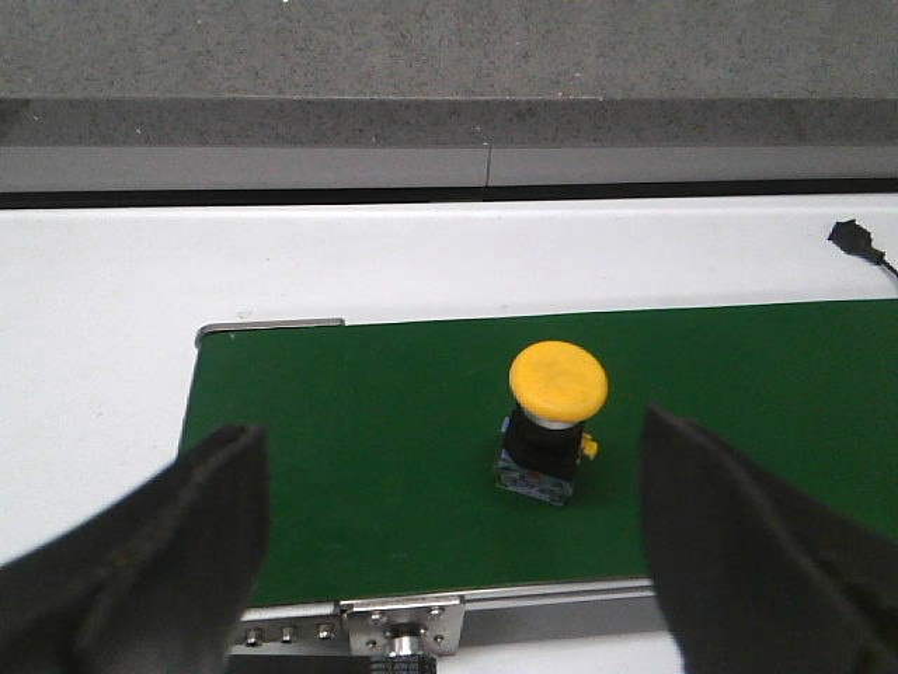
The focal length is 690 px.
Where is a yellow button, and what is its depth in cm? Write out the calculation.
Pixel: (556, 378)
Edge pixels: (509, 374), (608, 388)
Size in the image = √((608 − 509)² + (388 − 374)²) = 100 px
Physical size ≈ 3.8 cm
Distance = focal length × physical size ÷ size in the image = 690 × 3.8 ÷ 100 = 26.2 cm
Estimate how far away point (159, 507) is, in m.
0.080
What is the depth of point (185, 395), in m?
0.425
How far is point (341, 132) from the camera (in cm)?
50.6
